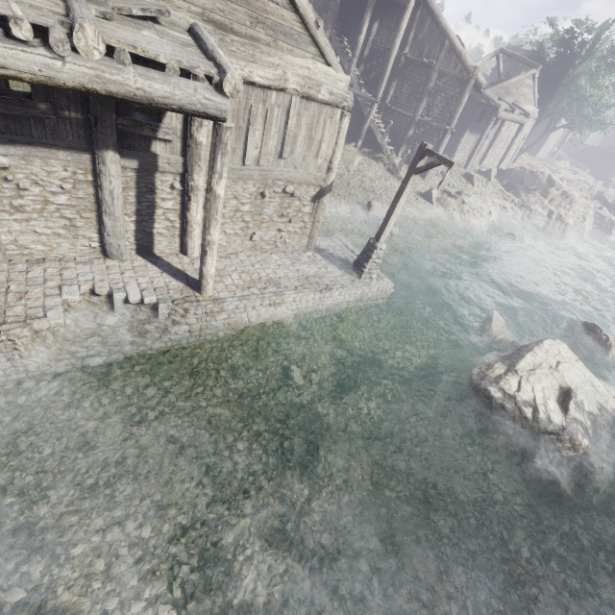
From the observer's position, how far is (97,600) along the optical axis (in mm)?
4887

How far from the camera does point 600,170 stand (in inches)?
1750

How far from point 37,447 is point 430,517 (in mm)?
8592

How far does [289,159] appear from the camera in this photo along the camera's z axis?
10.0 meters

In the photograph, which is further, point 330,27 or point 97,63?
point 330,27

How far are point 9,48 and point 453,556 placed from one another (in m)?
11.8

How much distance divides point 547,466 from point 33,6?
46.7ft

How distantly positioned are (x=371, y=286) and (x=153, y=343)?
311 inches

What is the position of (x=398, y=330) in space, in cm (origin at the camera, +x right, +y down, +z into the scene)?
(356, 88, 1204)

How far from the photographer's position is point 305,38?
26.3 ft

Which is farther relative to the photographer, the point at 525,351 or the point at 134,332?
the point at 525,351

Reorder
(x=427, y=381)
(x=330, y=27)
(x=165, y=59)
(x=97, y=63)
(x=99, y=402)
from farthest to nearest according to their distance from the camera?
(x=330, y=27)
(x=427, y=381)
(x=99, y=402)
(x=165, y=59)
(x=97, y=63)

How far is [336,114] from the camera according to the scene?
9.81m

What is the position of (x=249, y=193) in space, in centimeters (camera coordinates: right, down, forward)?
(-190, -373, 1006)

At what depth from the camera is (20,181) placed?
6977mm

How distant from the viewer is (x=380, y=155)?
2331 centimetres

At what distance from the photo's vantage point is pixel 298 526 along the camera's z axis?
6.34 m

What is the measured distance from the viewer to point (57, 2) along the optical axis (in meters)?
4.82

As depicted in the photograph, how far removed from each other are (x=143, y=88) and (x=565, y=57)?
147 feet

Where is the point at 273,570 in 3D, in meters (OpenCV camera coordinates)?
(-0.63, 4.88, 5.71)

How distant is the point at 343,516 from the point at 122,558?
4171 millimetres

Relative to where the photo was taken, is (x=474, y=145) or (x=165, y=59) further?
(x=474, y=145)

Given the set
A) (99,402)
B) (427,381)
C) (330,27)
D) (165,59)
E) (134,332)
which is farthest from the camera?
(330,27)
